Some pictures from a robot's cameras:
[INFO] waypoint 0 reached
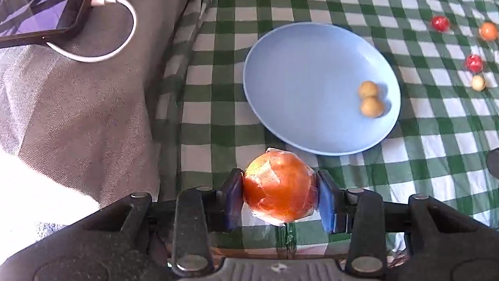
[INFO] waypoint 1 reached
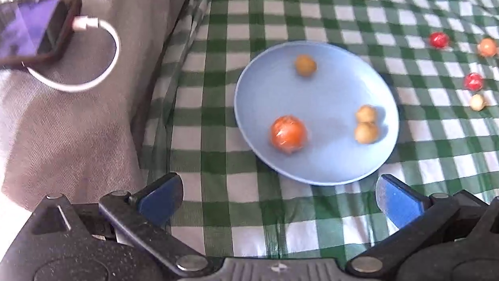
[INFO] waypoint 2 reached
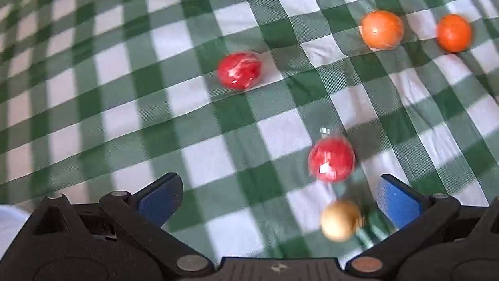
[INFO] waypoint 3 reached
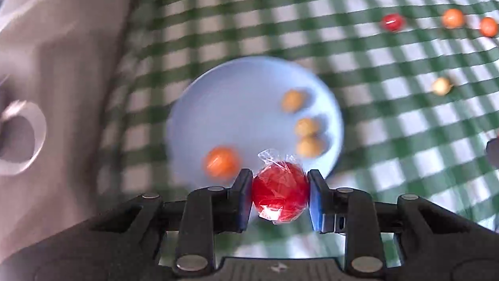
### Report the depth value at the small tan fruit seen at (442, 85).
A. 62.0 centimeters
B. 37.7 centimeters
B

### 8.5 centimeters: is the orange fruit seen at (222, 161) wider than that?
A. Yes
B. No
B

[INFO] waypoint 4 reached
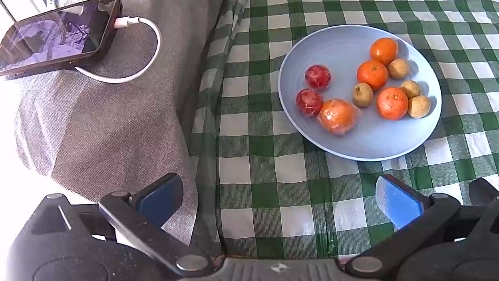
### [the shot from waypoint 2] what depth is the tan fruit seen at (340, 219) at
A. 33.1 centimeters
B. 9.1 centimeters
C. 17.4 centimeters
C

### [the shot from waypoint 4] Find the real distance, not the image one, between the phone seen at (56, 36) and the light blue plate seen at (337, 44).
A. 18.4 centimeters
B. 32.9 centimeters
B

